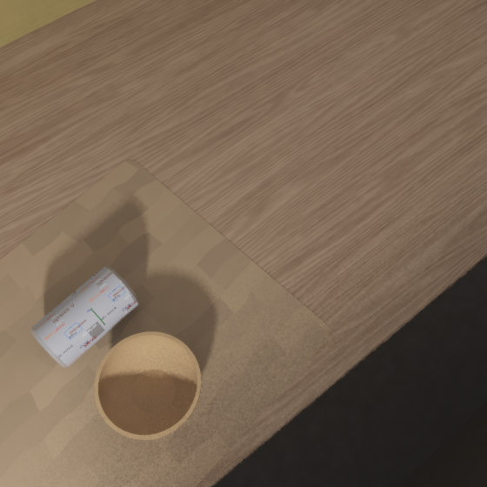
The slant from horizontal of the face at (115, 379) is 50°.
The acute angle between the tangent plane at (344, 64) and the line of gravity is 90°.
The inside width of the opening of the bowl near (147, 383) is 11.5 centimetres.
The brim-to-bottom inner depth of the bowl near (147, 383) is 4.7 centimetres.
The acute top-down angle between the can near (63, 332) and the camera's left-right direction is 46°.
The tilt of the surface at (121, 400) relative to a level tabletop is 40°.
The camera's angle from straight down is 26°.
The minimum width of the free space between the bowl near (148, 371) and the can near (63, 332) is 3.0 centimetres.
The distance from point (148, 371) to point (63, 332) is 11.5 centimetres.
